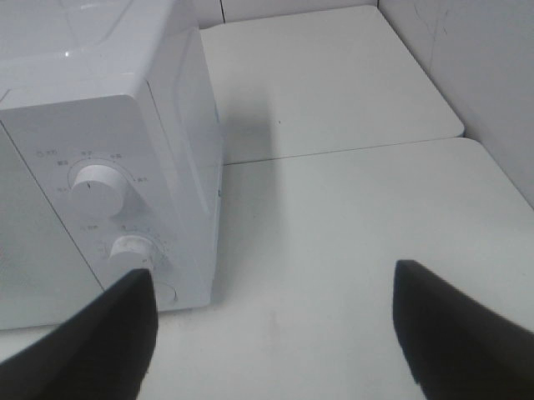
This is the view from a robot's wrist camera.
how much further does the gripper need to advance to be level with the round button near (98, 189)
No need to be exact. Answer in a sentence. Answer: Along where the gripper points, the separation between its tips and the round button near (98, 189) is 7 inches.
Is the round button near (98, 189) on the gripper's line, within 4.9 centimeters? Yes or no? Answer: No
